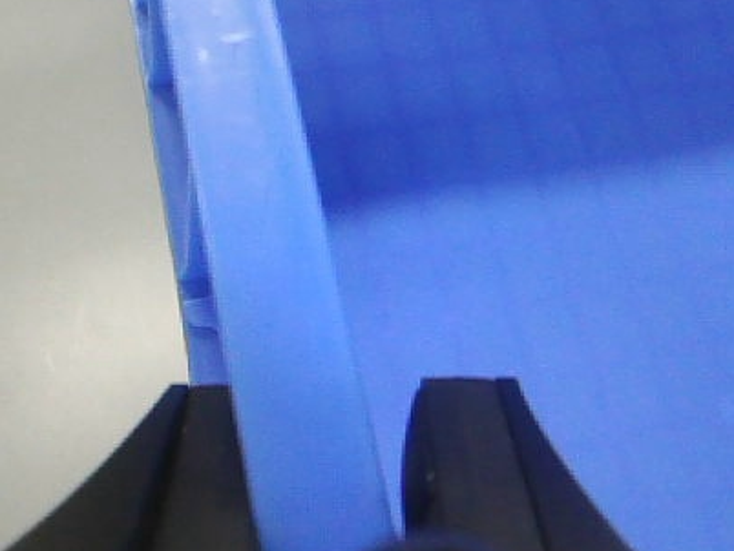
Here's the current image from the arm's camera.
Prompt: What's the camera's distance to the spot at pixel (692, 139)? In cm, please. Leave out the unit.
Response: 31.1

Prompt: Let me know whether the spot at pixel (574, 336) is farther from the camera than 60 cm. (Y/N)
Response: N

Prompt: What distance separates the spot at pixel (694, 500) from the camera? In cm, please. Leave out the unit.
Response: 28.4

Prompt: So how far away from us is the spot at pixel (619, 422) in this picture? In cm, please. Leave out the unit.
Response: 29.0

